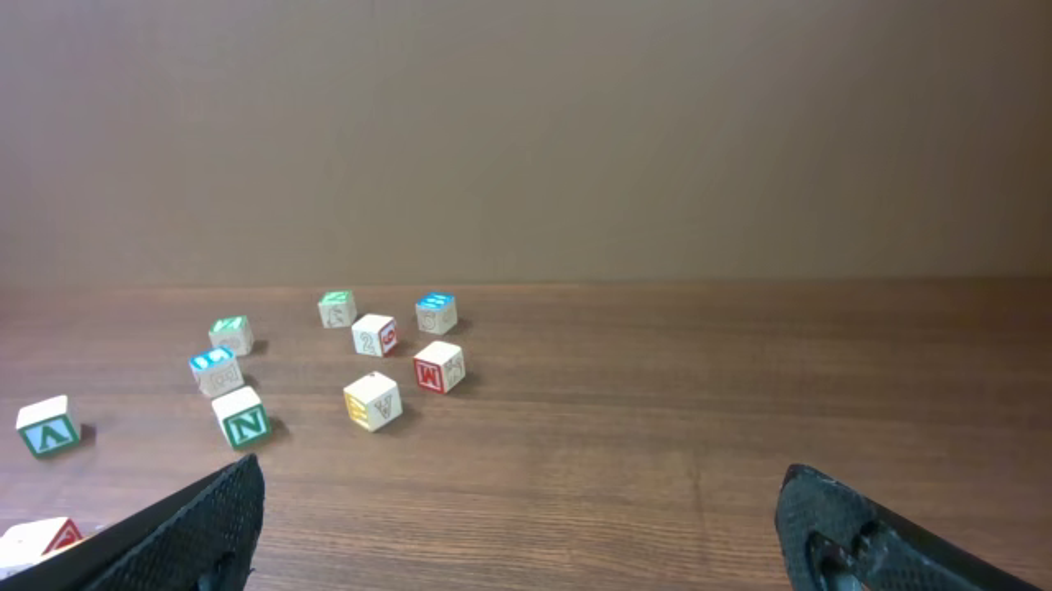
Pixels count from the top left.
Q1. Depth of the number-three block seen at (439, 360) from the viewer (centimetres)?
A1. 43.8

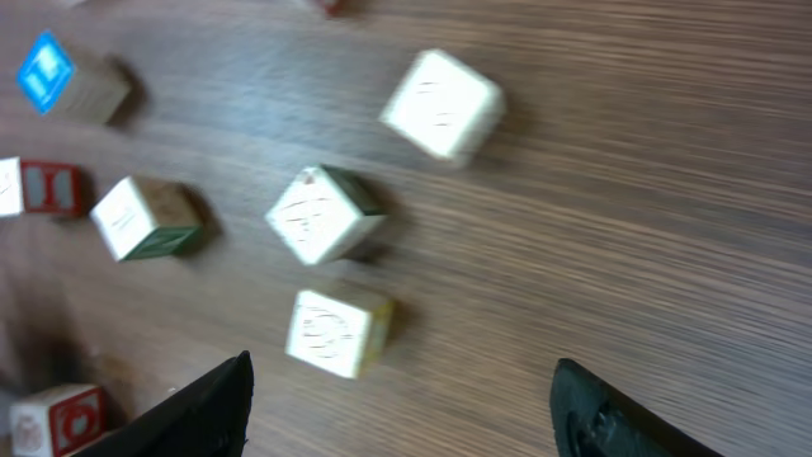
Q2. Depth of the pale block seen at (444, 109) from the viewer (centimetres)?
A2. 14.7

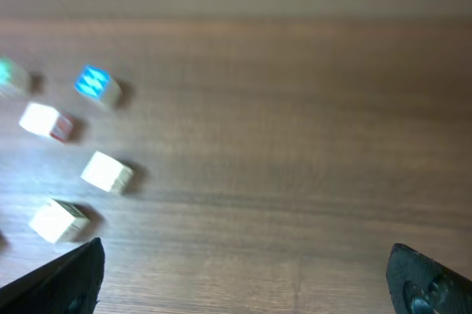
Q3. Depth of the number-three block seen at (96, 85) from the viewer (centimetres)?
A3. 32.1

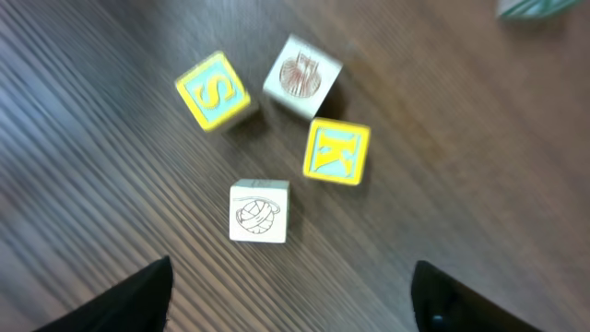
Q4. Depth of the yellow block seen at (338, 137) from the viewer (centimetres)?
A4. 15.0

